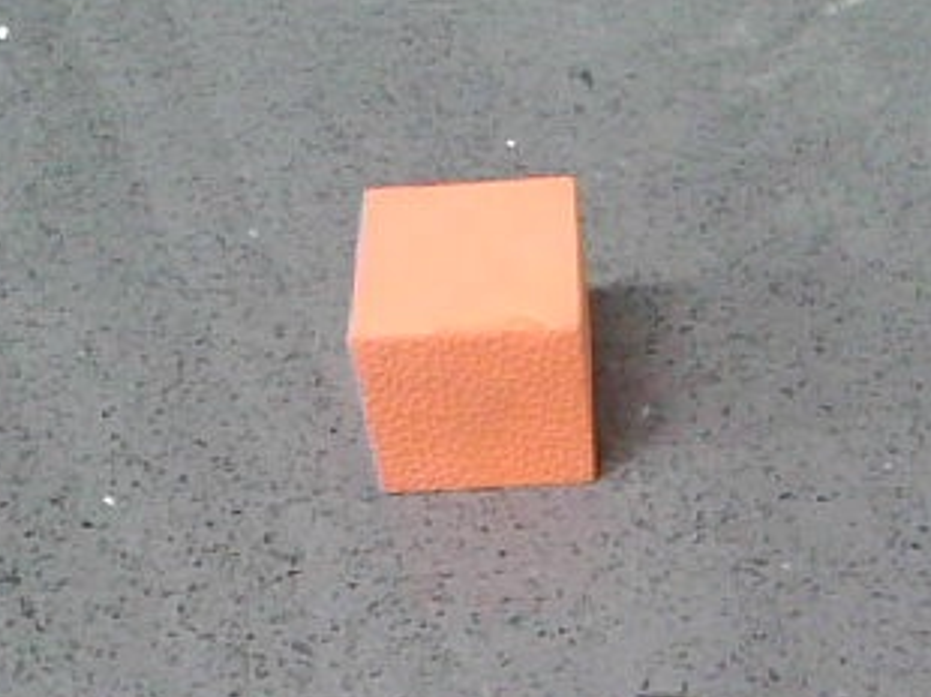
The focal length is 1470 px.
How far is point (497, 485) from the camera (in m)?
0.411
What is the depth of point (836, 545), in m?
0.391
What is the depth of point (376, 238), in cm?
39.4
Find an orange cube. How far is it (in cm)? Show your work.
Position in the image: (467, 298)
Edge pixels: (461, 185), (478, 488)
Size in pixels = sqrt((478 - 461)^2 + (488 - 185)^2) = 303 px
Physical size ≈ 8.3 cm
Depth = focal length * physical size / size in pixels = 1470 * 8.3 / 303 = 40.3 cm
